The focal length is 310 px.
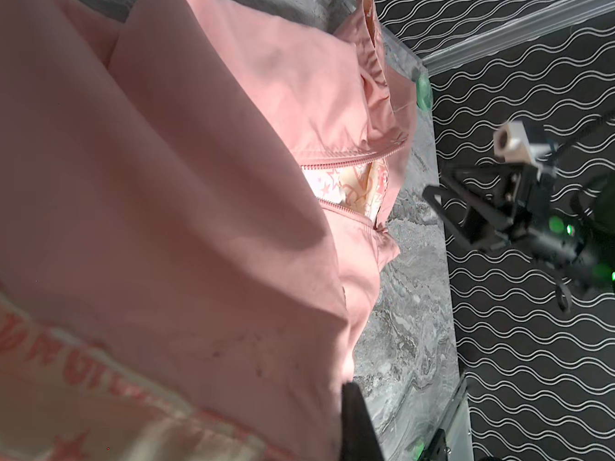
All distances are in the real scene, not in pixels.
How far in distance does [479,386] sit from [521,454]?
154 millimetres

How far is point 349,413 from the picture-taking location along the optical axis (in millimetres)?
81

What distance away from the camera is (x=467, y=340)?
748mm

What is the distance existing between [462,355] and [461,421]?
139 millimetres

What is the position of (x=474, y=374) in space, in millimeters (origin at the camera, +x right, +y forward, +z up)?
(415, 732, -334)

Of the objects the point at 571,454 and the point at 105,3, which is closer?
the point at 105,3

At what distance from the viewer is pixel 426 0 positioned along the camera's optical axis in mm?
520

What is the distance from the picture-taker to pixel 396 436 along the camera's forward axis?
46.9 centimetres

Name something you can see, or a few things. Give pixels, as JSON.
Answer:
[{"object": "fabric", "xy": [143, 195]}]

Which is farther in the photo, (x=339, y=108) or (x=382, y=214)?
(x=382, y=214)

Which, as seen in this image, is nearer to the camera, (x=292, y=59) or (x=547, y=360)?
(x=292, y=59)

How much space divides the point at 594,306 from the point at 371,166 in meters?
0.600

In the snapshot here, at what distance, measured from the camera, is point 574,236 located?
0.285 meters

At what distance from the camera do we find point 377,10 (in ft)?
1.738

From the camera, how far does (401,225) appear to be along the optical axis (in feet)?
1.773

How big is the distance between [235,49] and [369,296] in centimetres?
27.9

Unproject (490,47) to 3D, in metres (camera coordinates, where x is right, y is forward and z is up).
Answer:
(0.419, 0.648, 0.390)

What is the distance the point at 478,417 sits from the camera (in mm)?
730
